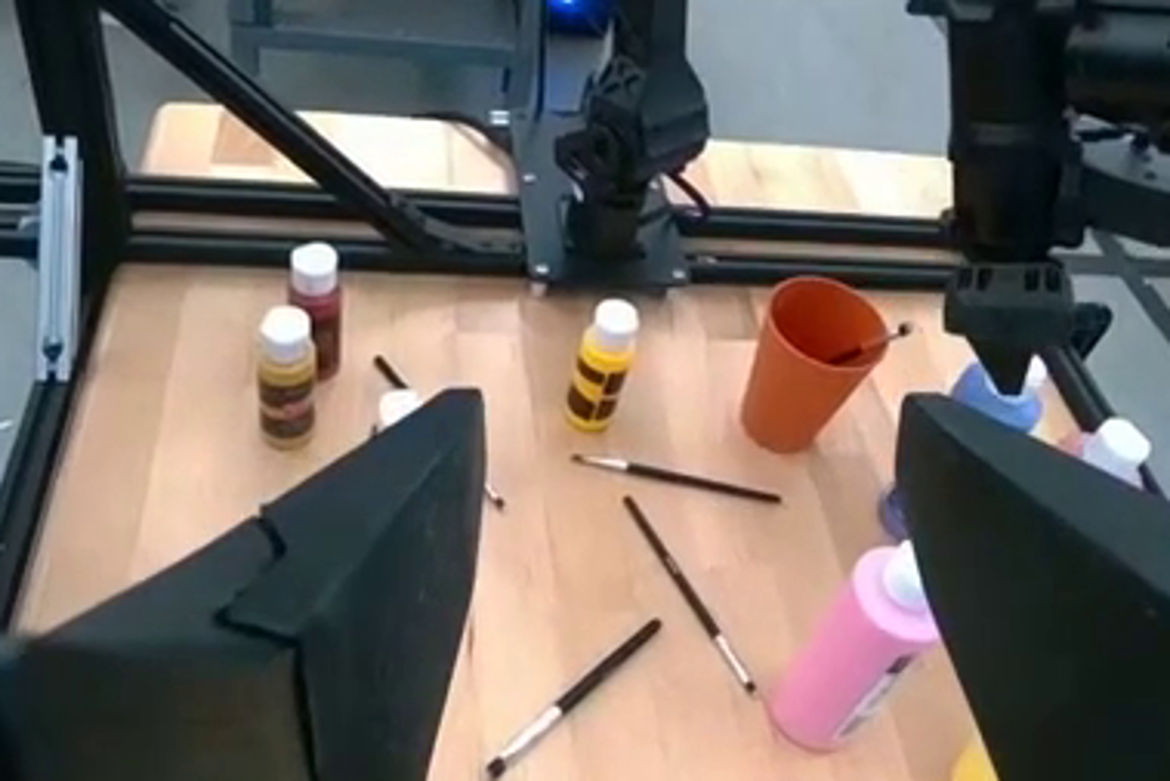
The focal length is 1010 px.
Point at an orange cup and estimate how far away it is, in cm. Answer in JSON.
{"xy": [822, 319], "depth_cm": 68.4}
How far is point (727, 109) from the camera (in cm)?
257.5
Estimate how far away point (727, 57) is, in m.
2.77
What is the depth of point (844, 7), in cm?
312.7
